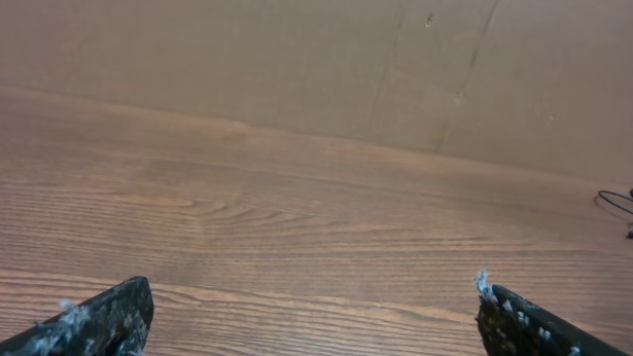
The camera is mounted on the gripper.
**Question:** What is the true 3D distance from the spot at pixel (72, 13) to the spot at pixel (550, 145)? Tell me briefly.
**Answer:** About 87.9 cm.

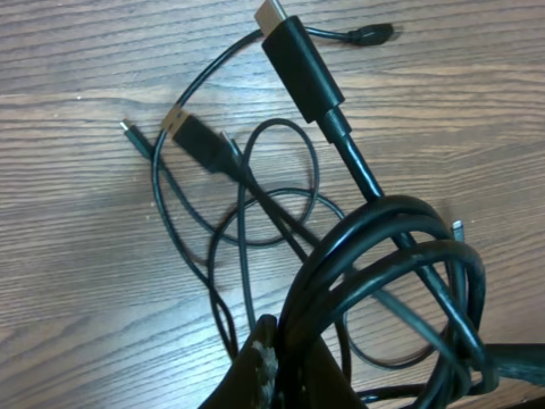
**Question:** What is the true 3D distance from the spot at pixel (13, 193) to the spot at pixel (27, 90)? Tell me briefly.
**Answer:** About 7.2 cm.

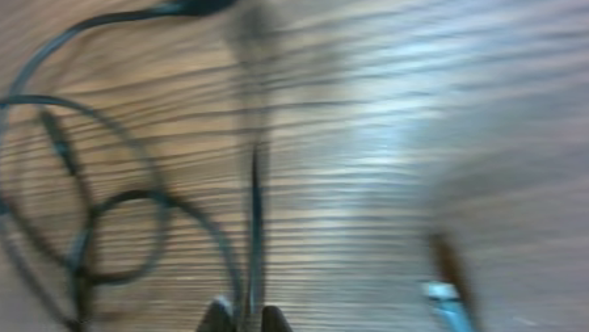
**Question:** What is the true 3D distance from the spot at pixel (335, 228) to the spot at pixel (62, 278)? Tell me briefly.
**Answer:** About 17.5 cm.

